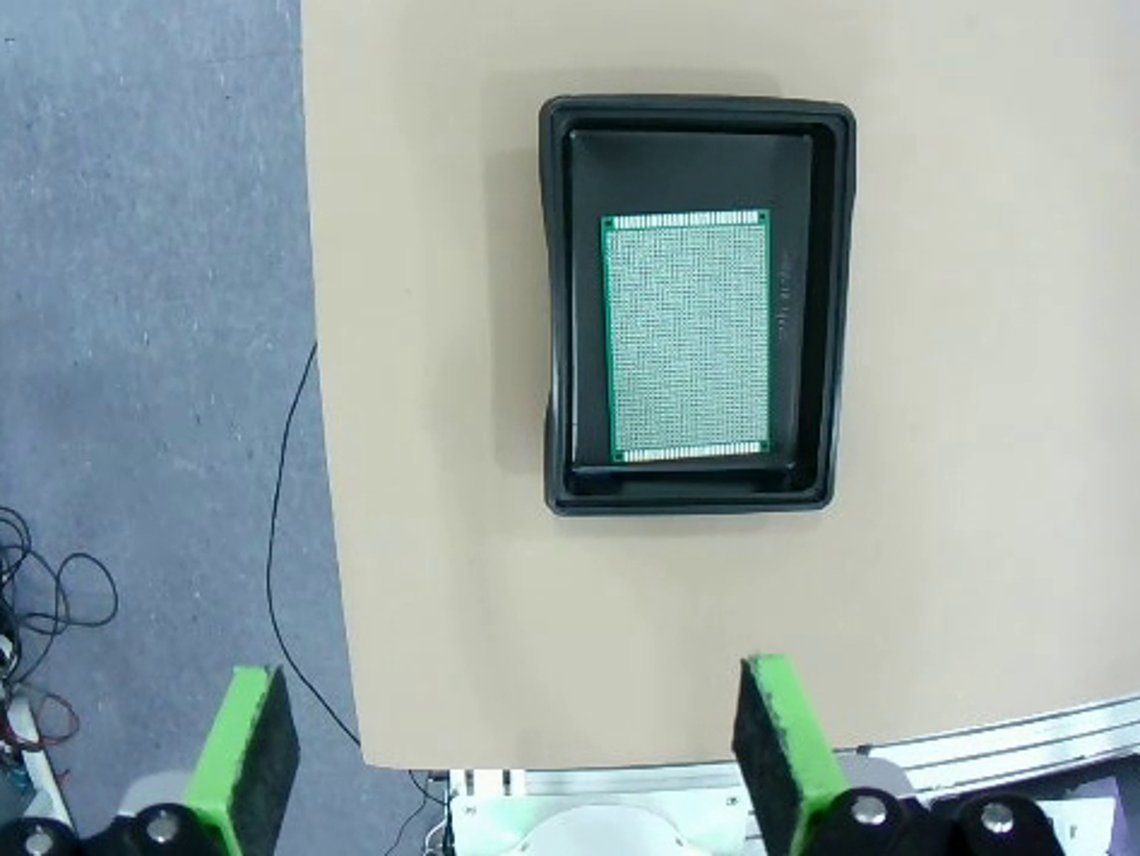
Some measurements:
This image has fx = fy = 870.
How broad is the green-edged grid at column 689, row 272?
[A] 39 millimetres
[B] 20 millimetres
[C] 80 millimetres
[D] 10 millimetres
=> [C]
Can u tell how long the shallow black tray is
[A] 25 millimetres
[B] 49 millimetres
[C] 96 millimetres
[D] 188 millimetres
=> [D]
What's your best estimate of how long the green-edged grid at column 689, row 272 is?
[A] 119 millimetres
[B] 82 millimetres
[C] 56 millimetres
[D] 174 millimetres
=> [A]
